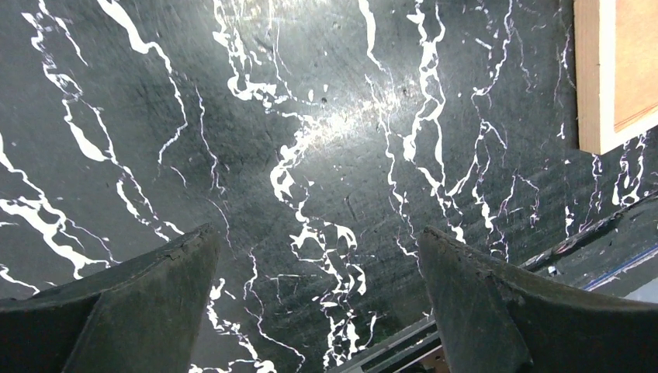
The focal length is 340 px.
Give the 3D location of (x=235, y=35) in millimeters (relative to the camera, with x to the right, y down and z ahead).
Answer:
(-54, -96, 208)

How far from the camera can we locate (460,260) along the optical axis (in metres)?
0.105

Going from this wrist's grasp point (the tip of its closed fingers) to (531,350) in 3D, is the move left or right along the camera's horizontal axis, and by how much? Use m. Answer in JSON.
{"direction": "right", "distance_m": 0.046}

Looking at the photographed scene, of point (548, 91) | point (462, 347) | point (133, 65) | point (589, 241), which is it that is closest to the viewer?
point (462, 347)

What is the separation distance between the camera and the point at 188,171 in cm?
22.9

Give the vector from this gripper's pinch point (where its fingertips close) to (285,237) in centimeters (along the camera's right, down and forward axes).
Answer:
(-2.7, 2.0, 11.9)

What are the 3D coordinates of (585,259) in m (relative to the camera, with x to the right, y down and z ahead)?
(0.311, 0.083, 0.392)

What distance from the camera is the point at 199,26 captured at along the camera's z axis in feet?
0.659

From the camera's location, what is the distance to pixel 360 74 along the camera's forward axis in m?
0.239

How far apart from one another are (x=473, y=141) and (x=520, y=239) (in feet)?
0.439

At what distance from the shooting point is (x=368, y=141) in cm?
25.9

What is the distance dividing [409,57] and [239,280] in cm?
21.6

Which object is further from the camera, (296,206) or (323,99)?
(296,206)

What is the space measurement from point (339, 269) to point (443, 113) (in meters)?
0.156

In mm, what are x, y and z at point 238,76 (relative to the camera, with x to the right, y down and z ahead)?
(-55, -73, 217)

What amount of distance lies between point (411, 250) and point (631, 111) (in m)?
0.245

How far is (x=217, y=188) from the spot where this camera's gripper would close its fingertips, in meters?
0.117

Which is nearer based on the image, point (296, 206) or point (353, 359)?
point (296, 206)

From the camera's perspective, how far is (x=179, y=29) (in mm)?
199

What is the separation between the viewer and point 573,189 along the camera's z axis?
0.343 metres

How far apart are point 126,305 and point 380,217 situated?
0.229m

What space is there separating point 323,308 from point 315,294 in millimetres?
19

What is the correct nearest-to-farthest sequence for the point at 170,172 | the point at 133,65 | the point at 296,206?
the point at 133,65, the point at 170,172, the point at 296,206

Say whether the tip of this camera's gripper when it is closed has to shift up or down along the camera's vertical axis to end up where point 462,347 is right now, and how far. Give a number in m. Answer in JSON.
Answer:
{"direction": "down", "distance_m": 0.031}

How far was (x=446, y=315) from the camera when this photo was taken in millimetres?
118

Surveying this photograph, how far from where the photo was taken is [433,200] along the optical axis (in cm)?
29.7

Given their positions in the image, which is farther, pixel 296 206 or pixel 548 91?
pixel 548 91
